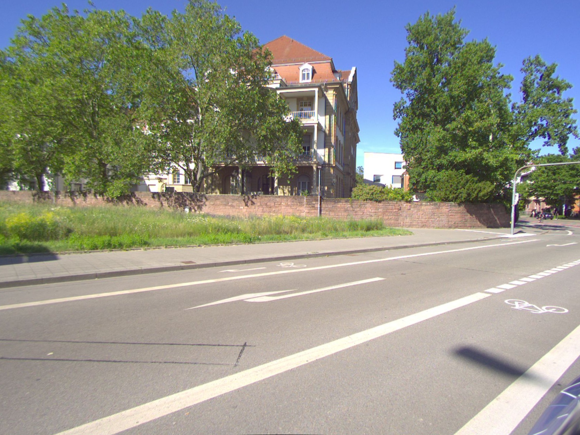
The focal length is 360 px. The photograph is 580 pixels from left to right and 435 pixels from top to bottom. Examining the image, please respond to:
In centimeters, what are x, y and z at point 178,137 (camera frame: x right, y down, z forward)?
(-1011, -698, 3240)

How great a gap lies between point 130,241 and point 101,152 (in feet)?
72.5

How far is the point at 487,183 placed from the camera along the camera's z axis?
103ft

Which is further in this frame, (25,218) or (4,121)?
(4,121)

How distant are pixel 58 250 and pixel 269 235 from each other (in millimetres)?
7820

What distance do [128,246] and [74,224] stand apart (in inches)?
87.4

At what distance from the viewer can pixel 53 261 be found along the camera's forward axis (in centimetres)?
884

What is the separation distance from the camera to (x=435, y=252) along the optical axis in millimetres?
14353

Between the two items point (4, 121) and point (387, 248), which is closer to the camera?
point (387, 248)

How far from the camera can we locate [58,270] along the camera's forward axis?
311 inches

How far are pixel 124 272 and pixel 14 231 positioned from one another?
4.97 m

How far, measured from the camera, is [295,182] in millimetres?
43295

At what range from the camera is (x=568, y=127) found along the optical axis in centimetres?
2959

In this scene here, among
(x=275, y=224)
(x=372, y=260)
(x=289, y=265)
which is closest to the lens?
(x=289, y=265)

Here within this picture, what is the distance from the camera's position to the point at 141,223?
45.5 feet

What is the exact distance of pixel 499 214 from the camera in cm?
3578

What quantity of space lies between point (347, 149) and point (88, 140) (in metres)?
33.6

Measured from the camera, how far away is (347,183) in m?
53.0

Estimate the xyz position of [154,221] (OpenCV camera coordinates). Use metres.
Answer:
(-5.65, 0.16, 14.94)

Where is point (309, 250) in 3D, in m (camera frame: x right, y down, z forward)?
(0.69, 1.13, 12.74)

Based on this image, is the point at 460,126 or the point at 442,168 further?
the point at 442,168

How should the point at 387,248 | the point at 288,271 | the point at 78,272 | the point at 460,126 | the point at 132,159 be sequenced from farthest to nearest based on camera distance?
the point at 460,126
the point at 132,159
the point at 387,248
the point at 288,271
the point at 78,272

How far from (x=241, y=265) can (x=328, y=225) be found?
34.6ft
